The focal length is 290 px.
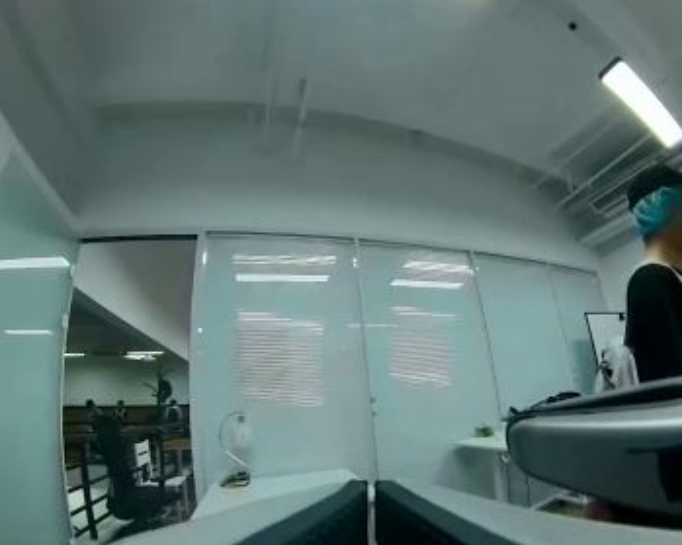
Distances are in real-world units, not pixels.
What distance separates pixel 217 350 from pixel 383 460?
1255 mm

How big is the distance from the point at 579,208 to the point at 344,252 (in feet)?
9.204

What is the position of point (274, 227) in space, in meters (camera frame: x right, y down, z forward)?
(-0.461, -0.319, 2.091)

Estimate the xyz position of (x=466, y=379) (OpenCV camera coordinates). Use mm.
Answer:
(904, 754, 1904)

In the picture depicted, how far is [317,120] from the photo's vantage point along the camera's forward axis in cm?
241.9

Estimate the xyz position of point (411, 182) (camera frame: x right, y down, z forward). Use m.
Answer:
(0.590, -0.788, 2.529)

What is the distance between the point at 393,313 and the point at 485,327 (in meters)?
0.783

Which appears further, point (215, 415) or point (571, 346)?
point (571, 346)

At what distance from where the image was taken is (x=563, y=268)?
8.589 feet

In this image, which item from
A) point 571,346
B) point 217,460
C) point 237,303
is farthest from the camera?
point 571,346

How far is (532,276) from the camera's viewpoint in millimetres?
2451

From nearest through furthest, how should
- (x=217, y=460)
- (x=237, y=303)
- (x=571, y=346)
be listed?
(x=217, y=460)
(x=237, y=303)
(x=571, y=346)

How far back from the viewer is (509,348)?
2083 mm

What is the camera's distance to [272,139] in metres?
2.421

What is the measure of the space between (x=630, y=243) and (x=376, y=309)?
302.3 centimetres

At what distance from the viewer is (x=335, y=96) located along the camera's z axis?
7.243 feet

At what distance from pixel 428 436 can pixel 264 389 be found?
3.681 ft

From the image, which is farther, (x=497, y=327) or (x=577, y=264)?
(x=577, y=264)

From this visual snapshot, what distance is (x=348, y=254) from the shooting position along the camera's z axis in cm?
213.8

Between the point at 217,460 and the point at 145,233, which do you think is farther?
the point at 145,233

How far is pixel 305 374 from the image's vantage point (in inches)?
69.04

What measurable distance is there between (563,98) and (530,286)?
1.647 m

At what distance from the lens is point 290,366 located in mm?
1758
